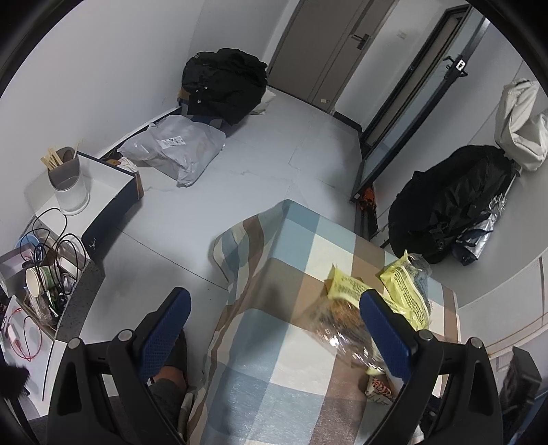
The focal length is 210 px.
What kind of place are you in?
An indoor room
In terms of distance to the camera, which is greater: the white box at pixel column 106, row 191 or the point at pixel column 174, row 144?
the point at pixel column 174, row 144
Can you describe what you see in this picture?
I see a room from above, with my dark gripper fingers over a cloth-covered table holding a few crumpled items, and bags and containers around the room.
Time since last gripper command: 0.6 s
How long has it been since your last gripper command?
0.6 s
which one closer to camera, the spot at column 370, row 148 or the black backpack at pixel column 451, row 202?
the black backpack at pixel column 451, row 202
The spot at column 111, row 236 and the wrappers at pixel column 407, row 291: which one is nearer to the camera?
the wrappers at pixel column 407, row 291
